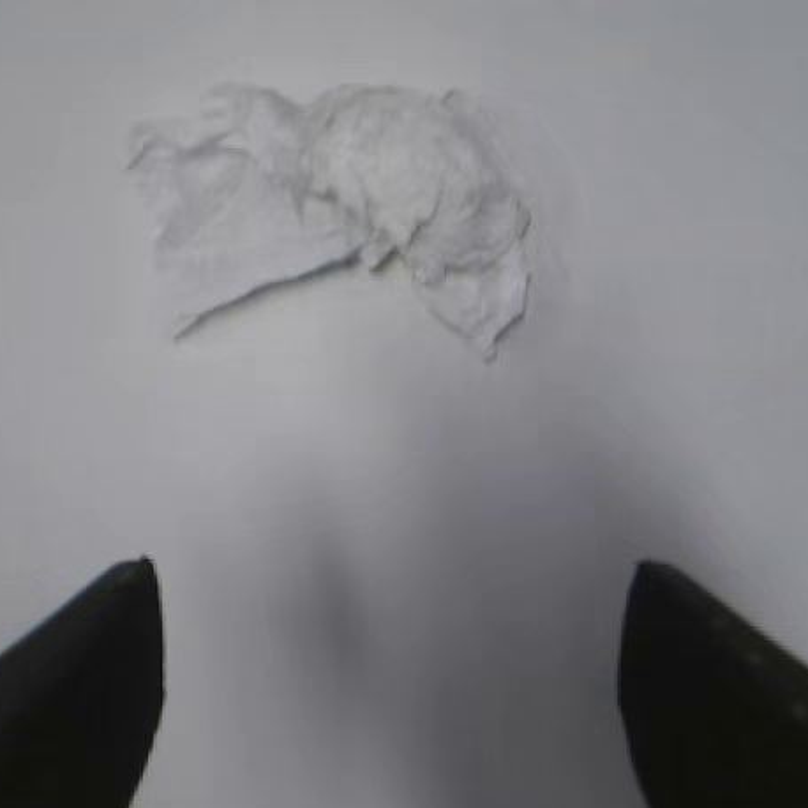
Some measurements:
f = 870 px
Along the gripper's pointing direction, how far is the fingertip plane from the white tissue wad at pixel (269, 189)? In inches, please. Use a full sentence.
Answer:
The axial distance from the jaws to the white tissue wad at pixel (269, 189) is 5.5 inches.
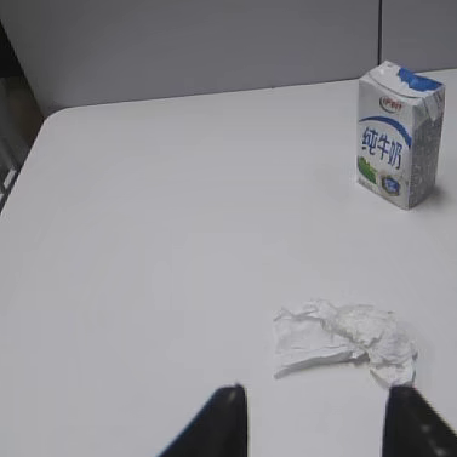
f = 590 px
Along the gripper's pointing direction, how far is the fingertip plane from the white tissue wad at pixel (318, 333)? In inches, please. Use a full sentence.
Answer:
The axial distance from the jaws to the white tissue wad at pixel (318, 333) is 11.4 inches.
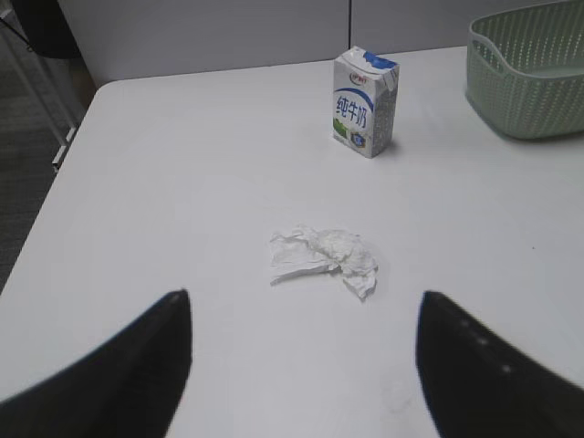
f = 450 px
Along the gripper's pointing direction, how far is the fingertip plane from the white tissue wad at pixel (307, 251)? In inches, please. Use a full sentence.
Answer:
The axial distance from the jaws to the white tissue wad at pixel (307, 251) is 11.4 inches.
